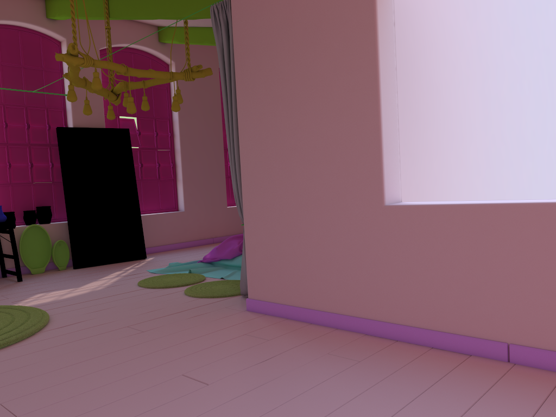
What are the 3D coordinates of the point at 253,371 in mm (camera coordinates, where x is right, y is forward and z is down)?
(-145, 2882, 940)

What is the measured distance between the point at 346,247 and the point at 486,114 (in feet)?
8.15

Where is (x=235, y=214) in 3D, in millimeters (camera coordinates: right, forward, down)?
(-905, 10226, 3)

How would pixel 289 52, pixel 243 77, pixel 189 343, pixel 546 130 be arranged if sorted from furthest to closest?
pixel 546 130 → pixel 243 77 → pixel 289 52 → pixel 189 343

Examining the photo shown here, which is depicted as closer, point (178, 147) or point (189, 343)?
point (189, 343)

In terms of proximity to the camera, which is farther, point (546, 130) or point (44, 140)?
point (44, 140)

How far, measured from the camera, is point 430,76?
13.0ft

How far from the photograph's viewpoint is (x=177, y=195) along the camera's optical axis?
937cm

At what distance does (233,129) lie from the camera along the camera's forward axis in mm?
4349

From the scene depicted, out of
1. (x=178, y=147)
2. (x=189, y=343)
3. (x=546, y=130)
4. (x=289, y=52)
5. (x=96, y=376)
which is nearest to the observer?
(x=96, y=376)

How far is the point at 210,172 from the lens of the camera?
31.9 ft

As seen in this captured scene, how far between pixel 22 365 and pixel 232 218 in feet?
23.2

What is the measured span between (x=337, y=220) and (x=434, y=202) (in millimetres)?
701

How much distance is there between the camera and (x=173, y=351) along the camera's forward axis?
10.9ft

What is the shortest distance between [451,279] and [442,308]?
0.66ft

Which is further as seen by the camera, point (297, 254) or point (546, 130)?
point (546, 130)

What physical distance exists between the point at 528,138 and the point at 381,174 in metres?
3.66

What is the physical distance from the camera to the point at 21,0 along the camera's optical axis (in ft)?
23.3

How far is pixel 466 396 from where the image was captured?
240 centimetres

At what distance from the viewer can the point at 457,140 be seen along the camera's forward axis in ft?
14.4

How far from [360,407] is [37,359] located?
226cm

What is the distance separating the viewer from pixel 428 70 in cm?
394

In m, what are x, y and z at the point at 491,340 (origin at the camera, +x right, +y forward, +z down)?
(1.27, 2.87, 0.75)
